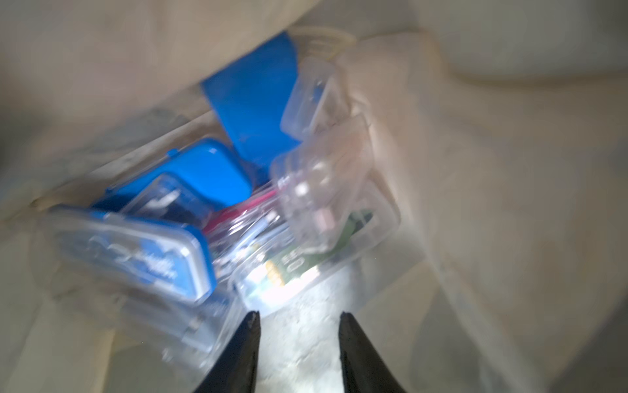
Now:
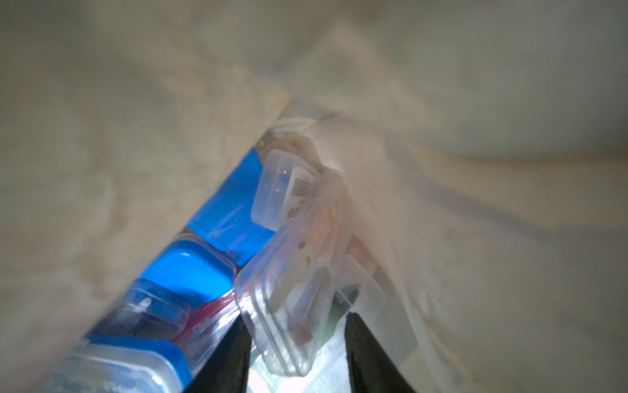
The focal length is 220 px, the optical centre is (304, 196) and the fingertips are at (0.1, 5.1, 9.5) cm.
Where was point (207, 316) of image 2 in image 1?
[229, 218]
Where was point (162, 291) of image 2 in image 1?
[188, 187]
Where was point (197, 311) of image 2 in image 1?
[218, 214]
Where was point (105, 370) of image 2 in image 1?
[139, 242]
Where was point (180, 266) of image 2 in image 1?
[207, 164]
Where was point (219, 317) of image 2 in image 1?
[238, 222]
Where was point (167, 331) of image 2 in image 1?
[192, 223]
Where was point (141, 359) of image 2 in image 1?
[173, 237]
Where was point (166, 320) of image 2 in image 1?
[192, 213]
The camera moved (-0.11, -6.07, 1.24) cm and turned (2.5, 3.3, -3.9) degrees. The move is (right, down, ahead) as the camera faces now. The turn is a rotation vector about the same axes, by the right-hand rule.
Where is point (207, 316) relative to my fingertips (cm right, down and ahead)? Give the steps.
Match in image 1: (229, 218)
Lens distortion: small
Corrected for the turn = (229, 218) rotated by (-2.5, -3.3, 3.9) degrees = (212, 223)
Disparity in y = 223 - 316 = -93 px
Pixels from centre = 223 - 196 = 27 px
Depth = (focal length · move down - pixels from centre · move ahead) / disparity = (220 · (-6.07) - 27 · 1.24) / (-93) = (-1335.4 - 33.48) / (-93) = -1368.88 / (-93) = 14.7 cm
Right of the camera ≈ -6.4 cm
Down from the camera ≈ 7.5 cm
Offset = (right, down, depth) - fingertips = (-6.4, 7.5, 14.7) - (0.1, 5.1, 9.5) = (-6.5, 2.4, 5.2) cm
If I closed now, would that point be between the fingertips? no
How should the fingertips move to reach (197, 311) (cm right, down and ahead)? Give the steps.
Match in image 1: (218, 214)
Lens distortion: small
Corrected for the turn = (218, 214) rotated by (-2.5, -3.3, 3.9) degrees = (201, 218)
Disparity in y = 218 - 311 = -93 px
Pixels from centre = 218 - 196 = 22 px
Depth = (focal length · move down - pixels from centre · move ahead) / disparity = (220 · (-6.07) - 22 · 1.24) / (-93) = (-1335.4 - 27.28) / (-93) = -1362.68 / (-93) = 14.7 cm
Right of the camera ≈ -7.1 cm
Down from the camera ≈ 7.2 cm
Offset = (right, down, depth) - fingertips = (-7.1, 7.2, 14.7) - (0.1, 5.1, 9.5) = (-7.2, 2.1, 5.2) cm
If I closed now, would that point be between the fingertips? no
